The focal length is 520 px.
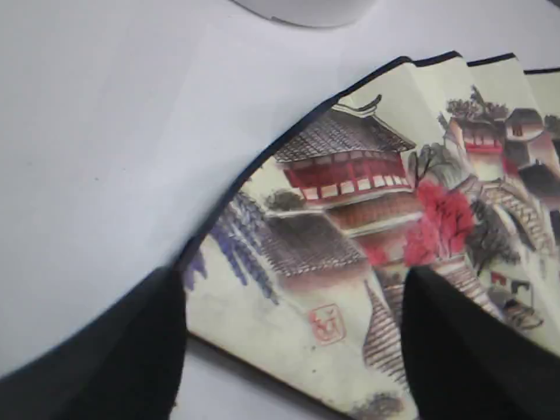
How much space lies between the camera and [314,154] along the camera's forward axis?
9.07 inches

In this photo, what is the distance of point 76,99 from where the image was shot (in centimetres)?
19.1

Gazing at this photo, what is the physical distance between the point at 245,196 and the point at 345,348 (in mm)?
70

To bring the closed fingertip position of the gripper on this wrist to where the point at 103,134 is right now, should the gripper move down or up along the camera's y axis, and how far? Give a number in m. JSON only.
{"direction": "up", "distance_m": 0.050}

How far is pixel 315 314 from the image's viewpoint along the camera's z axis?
0.669ft

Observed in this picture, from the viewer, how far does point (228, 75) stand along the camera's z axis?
8.95 inches

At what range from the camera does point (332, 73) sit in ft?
0.846

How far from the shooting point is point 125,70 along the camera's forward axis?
0.671 ft

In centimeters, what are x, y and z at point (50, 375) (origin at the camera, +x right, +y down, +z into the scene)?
(-3.1, 2.2, 7.4)

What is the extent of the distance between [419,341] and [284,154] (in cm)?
13.0

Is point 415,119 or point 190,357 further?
point 415,119

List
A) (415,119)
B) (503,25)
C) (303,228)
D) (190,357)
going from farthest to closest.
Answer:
(503,25) → (415,119) → (303,228) → (190,357)

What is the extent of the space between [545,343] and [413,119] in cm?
12.7

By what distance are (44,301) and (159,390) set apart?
0.268 ft

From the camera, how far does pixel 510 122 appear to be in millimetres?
305

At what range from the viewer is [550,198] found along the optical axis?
0.980 feet

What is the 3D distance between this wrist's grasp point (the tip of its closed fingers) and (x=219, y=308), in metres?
0.068

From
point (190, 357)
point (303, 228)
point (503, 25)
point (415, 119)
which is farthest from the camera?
point (503, 25)

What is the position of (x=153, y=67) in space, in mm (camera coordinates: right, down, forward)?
(-51, -57, 211)

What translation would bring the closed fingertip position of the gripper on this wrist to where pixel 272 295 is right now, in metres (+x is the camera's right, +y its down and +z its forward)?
(-0.006, 0.009, 0.074)

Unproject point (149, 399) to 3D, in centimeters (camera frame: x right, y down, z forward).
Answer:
(-2.4, 3.4, 9.8)

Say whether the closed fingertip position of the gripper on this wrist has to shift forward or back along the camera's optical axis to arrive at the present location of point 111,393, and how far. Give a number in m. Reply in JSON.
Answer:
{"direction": "back", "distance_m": 0.046}

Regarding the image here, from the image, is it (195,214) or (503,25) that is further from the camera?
(503,25)

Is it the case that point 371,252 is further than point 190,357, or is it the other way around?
point 371,252

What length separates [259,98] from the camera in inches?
9.11

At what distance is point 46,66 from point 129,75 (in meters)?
0.029

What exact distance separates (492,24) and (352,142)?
0.574 ft
